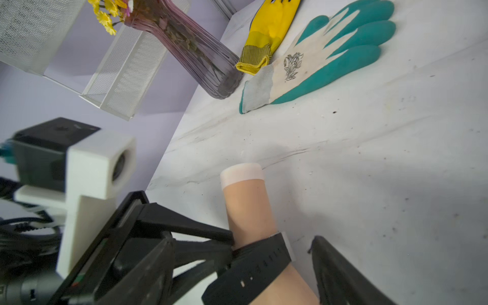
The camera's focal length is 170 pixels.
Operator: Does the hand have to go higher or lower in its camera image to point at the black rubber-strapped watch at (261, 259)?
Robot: Down
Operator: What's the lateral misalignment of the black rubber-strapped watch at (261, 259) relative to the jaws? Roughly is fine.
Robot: Right: 16 mm
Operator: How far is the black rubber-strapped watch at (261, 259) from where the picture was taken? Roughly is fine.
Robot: 132 mm
